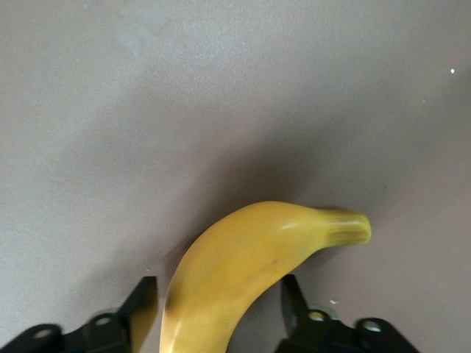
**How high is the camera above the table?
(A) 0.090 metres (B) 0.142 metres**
(B)

